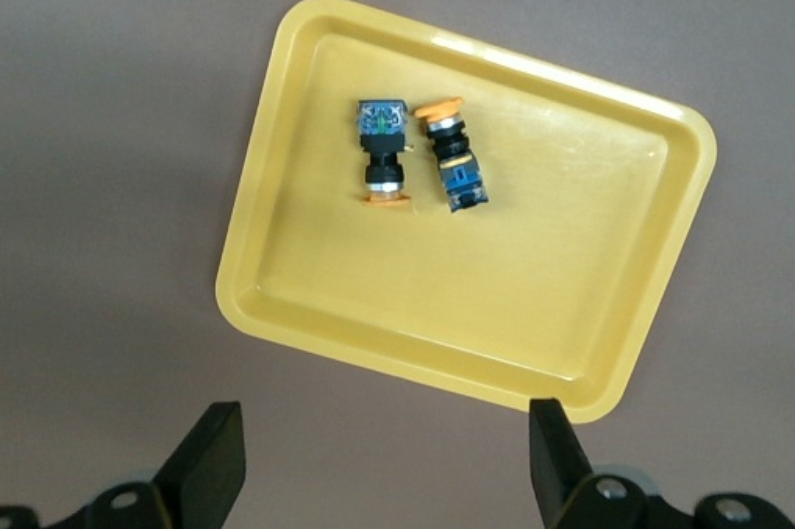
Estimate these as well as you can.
Say how far the tool tip is from the yellow tray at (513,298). Give it in cm.
34.0
